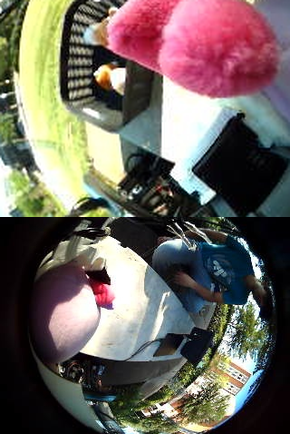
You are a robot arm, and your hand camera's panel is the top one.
### Is the dark slatted basket at <85, 54> at less than 75 centimeters from the camera? Answer yes or no.
Yes

### Looking at this photo, what's the depth of the surface at <132, 131> in centimeters? No need to be exact. Digits only.
44

### For this photo, is the surface at <145, 74> or the surface at <101, 211> closer to the camera?
surface at <145, 74>

### What is the depth value of the surface at <127, 213> in centimeters? No need to be exact. Digits only.
30

### How much further from the camera does the surface at <154, 201> appear to be than the surface at <138, 83> in centimeters? No need to be exact. Digits only.
23

### Tell me how far into the scene the surface at <96, 154> sits, measured from the camera. In centimeters, please. No need to be exact. Digits only.
171

### Let me check the distance from the dark slatted basket at <85, 54> to the surface at <96, 154>. In centimeters, please. No need to be exact. Digits only.
174

